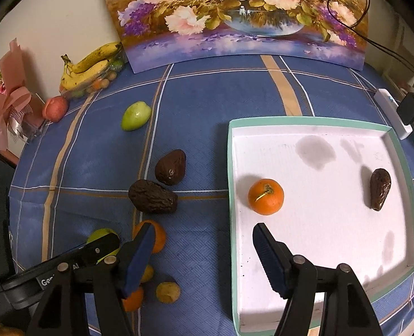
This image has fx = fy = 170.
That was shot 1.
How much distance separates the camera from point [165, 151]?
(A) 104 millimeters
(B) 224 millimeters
(B) 224 millimeters
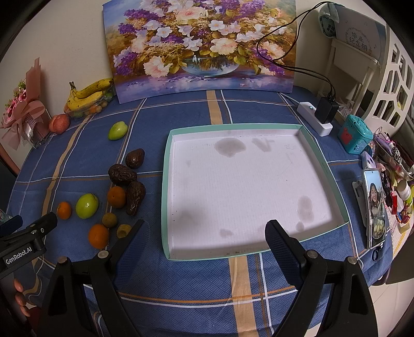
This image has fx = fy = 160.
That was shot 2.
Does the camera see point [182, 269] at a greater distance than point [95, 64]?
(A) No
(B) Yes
(A) No
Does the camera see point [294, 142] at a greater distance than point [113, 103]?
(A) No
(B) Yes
(A) No
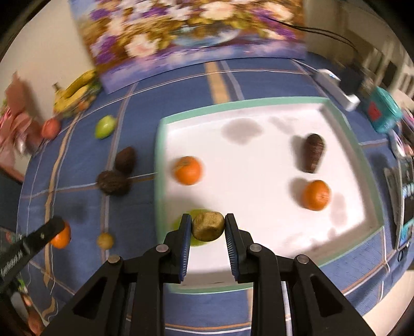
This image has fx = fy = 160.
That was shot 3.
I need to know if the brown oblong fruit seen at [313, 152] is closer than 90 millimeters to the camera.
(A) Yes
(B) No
(B) No
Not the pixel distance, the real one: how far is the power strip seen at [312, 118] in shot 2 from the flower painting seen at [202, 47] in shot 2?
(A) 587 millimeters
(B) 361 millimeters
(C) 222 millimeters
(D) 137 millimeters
(B) 361 millimeters
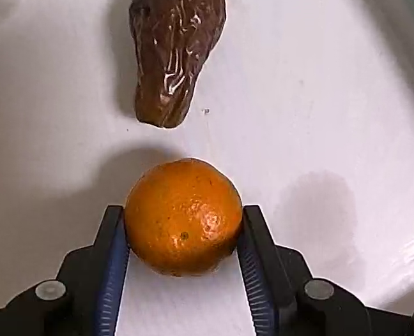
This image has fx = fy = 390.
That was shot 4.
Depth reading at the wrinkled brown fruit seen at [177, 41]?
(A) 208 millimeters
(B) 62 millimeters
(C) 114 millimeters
(C) 114 millimeters
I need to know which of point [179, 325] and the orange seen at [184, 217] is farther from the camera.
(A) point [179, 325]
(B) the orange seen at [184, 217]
(A) point [179, 325]
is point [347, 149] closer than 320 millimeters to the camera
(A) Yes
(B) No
(A) Yes
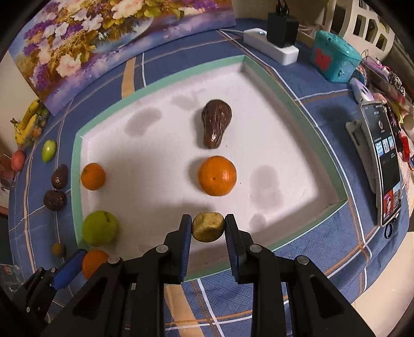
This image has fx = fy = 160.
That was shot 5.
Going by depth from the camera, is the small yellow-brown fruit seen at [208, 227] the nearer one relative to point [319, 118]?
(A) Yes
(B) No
(A) Yes
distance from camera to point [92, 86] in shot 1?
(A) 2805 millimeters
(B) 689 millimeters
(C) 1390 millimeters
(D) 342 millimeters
(D) 342 millimeters
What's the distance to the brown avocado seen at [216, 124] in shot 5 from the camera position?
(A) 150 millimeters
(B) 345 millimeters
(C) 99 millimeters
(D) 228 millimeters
(A) 150 millimeters
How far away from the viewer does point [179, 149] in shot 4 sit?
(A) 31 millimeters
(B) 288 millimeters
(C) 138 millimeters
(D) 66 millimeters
(C) 138 millimeters
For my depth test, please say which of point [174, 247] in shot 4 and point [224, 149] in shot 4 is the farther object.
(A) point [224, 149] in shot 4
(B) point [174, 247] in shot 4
(A) point [224, 149] in shot 4
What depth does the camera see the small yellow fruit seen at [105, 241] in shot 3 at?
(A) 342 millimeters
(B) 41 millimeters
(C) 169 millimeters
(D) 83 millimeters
(C) 169 millimeters
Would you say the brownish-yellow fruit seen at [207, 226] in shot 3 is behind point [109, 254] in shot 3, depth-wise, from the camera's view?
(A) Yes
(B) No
(B) No
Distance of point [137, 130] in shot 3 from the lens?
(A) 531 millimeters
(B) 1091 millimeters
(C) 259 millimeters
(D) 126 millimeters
(C) 259 millimeters
